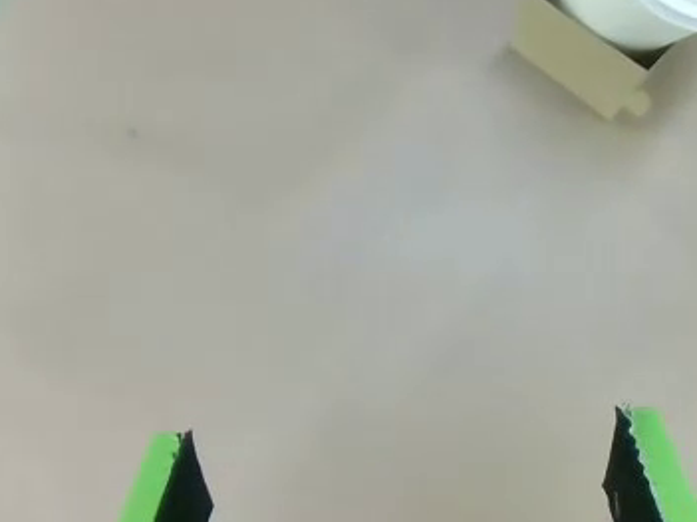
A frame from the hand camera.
The scene depth at point (x=447, y=509) is 41.9 centimetres.
Taking depth into account, point (x=147, y=84) and point (x=338, y=18) are 13.6 centimetres apart.
Between point (x=378, y=149) and point (x=340, y=116), the distance is 3.3 centimetres.
Relative to the camera, point (x=118, y=0) sits at a depth of 47.7 centimetres.
Taking depth into account, point (x=447, y=509) and point (x=489, y=124) are 23.9 centimetres apart.
Looking through the camera, point (x=378, y=149) is about 44.4 centimetres away.
